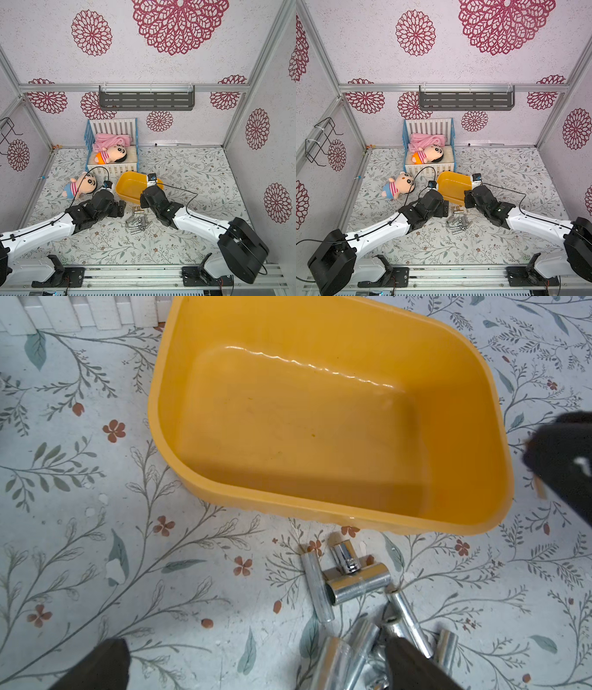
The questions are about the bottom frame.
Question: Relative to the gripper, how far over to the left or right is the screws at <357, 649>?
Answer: It's 6.5 cm to the right.

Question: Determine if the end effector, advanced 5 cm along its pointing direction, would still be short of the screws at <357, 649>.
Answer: Yes

